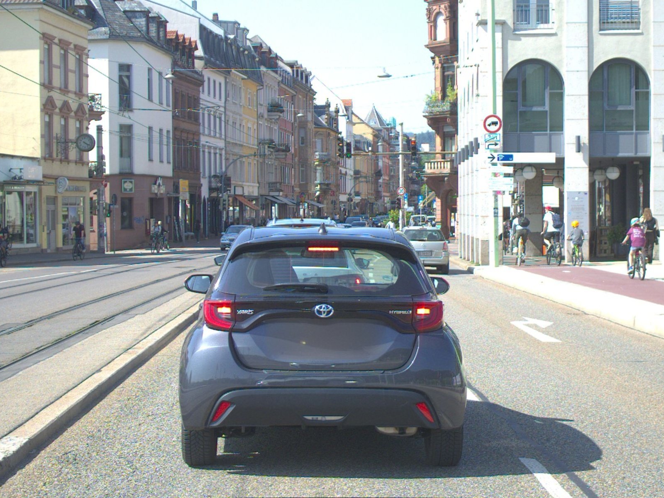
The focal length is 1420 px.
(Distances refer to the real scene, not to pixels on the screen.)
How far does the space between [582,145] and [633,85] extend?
8.82 feet

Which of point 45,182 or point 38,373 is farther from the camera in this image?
point 45,182

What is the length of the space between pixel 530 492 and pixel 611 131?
40353 millimetres

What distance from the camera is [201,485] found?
824 centimetres

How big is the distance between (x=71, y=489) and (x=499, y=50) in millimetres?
40494

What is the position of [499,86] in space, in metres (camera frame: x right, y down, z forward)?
(5.59, -5.36, 47.25)

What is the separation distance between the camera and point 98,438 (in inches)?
392

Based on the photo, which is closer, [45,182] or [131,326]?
[131,326]

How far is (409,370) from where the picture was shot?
8388 millimetres

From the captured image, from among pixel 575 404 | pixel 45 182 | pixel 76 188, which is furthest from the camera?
pixel 76 188

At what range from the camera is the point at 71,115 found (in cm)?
7170

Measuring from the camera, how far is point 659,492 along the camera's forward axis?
324 inches

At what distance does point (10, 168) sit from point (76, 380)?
171 ft

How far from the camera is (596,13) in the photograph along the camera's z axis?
1850 inches

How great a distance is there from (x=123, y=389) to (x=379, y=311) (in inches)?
197

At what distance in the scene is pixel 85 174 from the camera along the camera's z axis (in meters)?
73.9

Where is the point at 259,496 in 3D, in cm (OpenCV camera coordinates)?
(-41, 139, 803)

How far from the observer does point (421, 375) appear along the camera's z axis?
830 centimetres

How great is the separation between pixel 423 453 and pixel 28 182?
2256 inches

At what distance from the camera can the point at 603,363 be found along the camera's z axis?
15.8 m

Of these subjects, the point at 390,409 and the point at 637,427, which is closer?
the point at 390,409

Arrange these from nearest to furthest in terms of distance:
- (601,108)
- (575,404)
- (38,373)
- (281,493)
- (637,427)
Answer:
(281,493)
(637,427)
(575,404)
(38,373)
(601,108)

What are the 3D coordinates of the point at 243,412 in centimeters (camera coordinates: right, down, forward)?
(-52, 95, 833)
